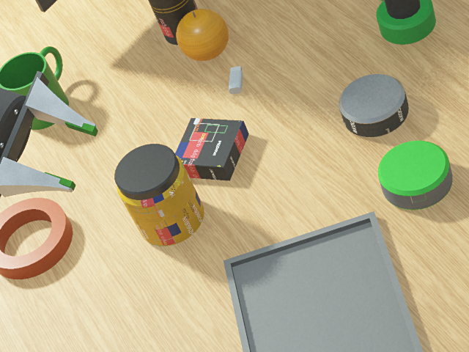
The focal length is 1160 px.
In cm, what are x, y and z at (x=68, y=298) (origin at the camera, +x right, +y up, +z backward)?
(-20.5, -15.1, -143.6)

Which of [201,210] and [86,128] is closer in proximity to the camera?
[86,128]

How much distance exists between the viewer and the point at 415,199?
135.1 centimetres

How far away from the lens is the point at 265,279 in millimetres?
1363

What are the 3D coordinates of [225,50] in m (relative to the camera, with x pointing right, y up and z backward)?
(-0.013, 0.179, -1.653)

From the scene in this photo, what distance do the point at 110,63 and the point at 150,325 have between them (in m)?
0.486

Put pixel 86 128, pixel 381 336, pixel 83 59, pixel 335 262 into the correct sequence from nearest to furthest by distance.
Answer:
1. pixel 86 128
2. pixel 381 336
3. pixel 335 262
4. pixel 83 59

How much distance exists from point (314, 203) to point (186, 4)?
1.288ft

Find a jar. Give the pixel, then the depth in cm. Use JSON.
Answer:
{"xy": [159, 194], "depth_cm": 137.4}

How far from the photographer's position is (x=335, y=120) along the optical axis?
1502 mm

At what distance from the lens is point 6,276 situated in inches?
58.44

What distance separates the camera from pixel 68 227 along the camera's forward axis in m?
1.493

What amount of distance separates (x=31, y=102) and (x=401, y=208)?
0.501 meters

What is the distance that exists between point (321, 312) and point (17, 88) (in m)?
0.560

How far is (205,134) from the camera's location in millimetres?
1513

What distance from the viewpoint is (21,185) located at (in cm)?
106.4

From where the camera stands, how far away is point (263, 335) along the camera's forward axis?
131.3 centimetres

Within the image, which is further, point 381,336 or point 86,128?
point 381,336
